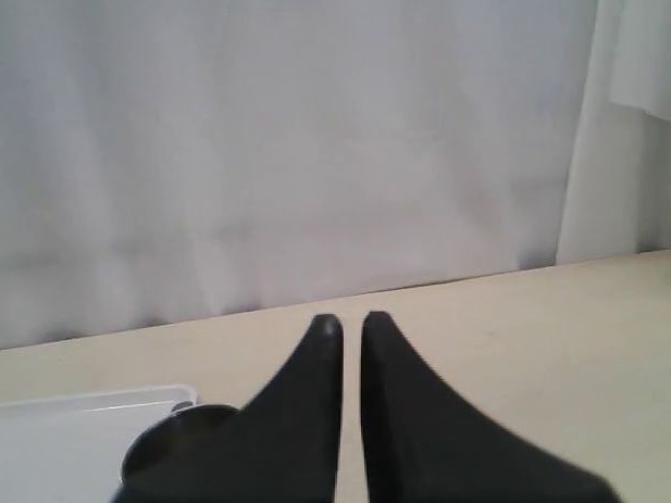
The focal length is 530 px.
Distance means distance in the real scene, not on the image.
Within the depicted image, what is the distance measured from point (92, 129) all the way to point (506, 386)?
1.627 ft

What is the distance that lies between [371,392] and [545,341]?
1.627 ft

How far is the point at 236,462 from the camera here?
6.1cm

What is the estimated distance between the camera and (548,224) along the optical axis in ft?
2.267

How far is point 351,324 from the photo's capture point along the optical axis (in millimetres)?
626

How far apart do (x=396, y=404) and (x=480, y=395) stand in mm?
432

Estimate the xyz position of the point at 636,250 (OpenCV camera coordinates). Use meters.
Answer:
(0.400, -0.002, 0.720)

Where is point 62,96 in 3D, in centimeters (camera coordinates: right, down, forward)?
(-28.8, -16.4, 56.3)

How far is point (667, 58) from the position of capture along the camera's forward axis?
566 millimetres

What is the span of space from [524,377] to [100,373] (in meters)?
0.444

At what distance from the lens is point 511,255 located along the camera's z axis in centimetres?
70.5

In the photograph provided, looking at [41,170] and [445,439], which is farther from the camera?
[41,170]

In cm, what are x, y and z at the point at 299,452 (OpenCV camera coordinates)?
(-0.4, 2.4, 6.4)

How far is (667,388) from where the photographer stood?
1.511ft

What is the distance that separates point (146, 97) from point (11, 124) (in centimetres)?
14.5

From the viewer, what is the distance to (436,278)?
0.707 metres

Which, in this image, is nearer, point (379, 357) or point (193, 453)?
point (193, 453)

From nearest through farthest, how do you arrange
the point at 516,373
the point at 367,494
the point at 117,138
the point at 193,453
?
1. the point at 193,453
2. the point at 367,494
3. the point at 516,373
4. the point at 117,138

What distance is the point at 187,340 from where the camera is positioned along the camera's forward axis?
64.1 centimetres

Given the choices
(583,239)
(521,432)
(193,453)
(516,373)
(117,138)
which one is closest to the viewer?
(193,453)

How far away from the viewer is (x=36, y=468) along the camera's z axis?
472mm

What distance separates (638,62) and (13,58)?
66.3 cm

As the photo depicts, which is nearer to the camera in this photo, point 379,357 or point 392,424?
point 392,424
